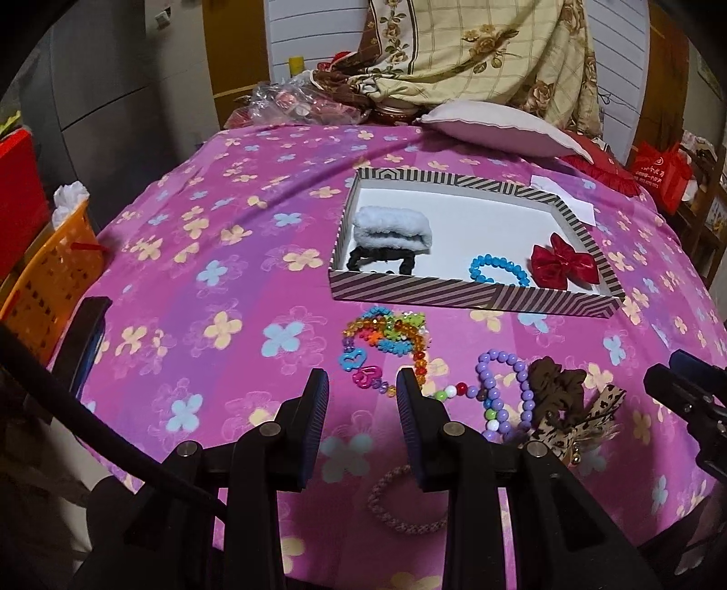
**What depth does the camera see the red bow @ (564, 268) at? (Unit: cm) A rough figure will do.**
26 centimeters

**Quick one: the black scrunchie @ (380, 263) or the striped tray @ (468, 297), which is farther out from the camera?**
The black scrunchie

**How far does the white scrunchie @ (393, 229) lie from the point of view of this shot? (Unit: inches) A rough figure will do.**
11 inches

